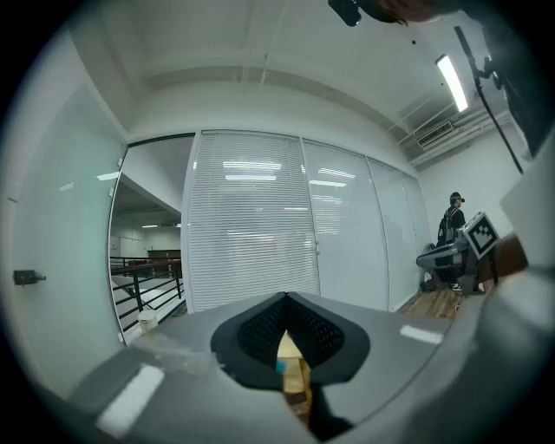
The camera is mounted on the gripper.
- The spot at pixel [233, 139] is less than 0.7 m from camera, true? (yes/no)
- No
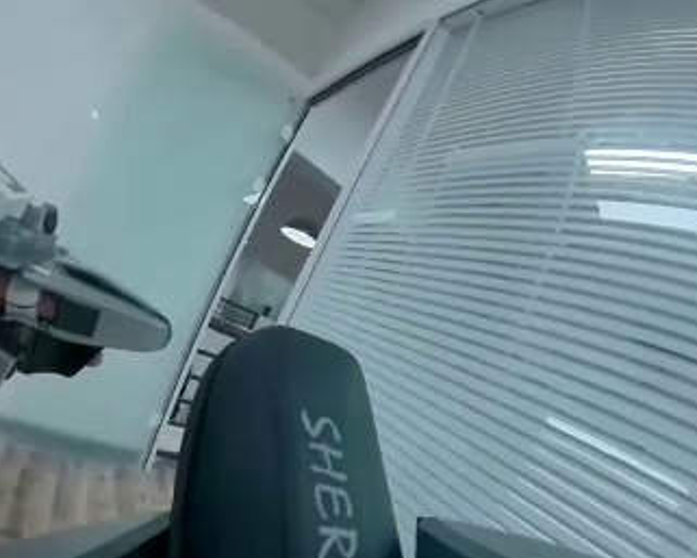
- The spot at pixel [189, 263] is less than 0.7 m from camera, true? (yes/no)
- No
